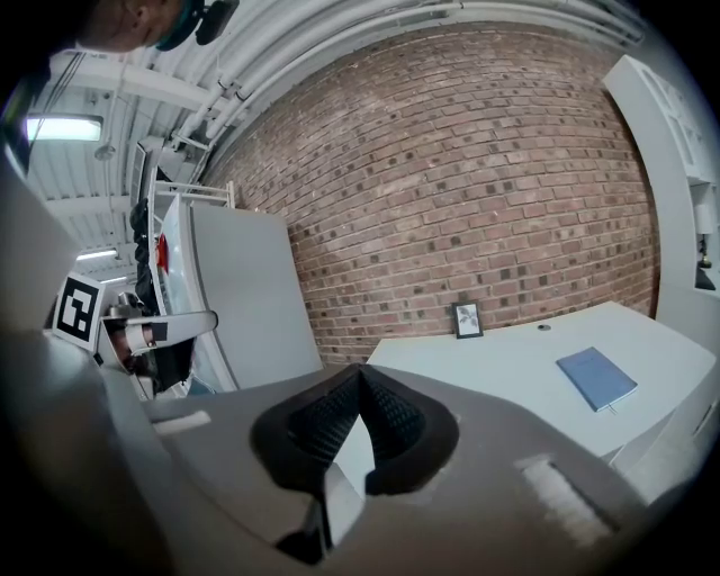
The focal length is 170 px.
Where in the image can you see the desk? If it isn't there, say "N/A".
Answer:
[506, 361]
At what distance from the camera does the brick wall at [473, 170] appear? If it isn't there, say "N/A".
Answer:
Maybe 0.540 metres.
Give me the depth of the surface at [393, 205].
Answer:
It's 0.692 metres away.
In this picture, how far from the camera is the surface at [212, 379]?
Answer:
The surface at [212, 379] sits about 0.454 metres away.
